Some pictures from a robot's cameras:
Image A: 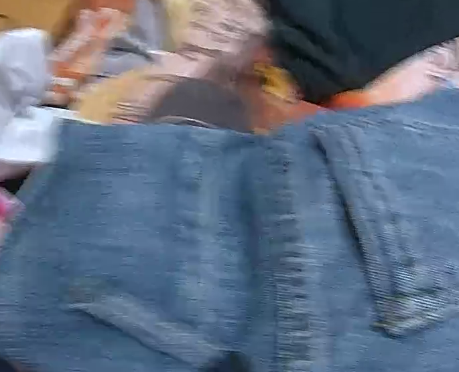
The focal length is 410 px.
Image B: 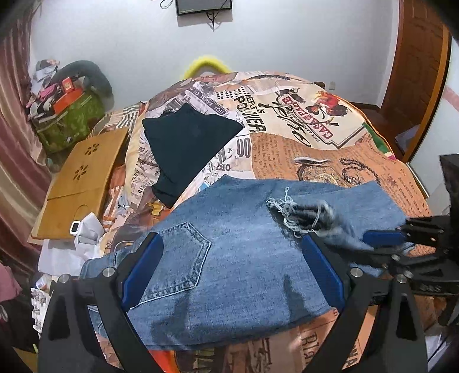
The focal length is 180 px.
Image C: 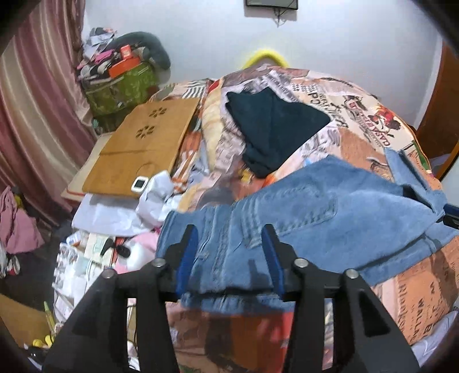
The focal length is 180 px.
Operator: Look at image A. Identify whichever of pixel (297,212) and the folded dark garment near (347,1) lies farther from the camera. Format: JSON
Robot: {"result": "folded dark garment near (347,1)"}
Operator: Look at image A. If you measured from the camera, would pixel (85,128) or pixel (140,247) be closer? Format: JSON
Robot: {"result": "pixel (140,247)"}
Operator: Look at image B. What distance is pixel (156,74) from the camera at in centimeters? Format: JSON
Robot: {"result_cm": 121.4}
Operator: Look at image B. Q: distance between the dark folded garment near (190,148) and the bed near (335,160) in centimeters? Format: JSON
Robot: {"result_cm": 38.9}
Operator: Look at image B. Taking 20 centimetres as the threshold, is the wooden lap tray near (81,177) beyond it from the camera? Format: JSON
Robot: {"result": true}
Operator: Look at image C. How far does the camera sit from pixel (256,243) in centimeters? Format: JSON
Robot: {"result_cm": 20.7}
